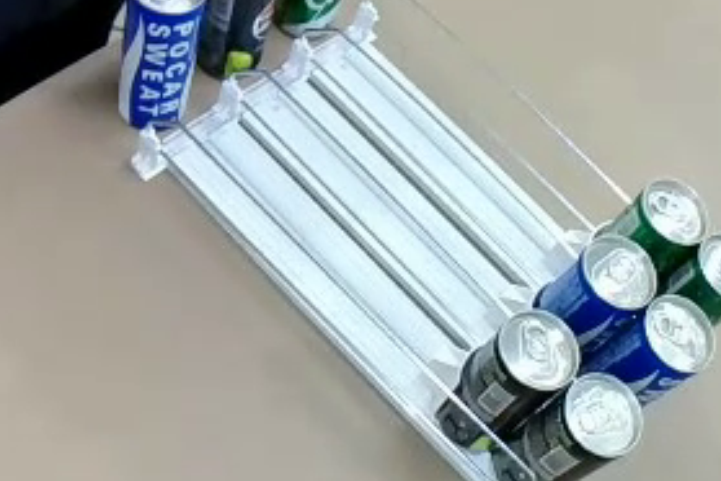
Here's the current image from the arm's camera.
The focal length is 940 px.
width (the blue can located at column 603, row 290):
6.5 centimeters.
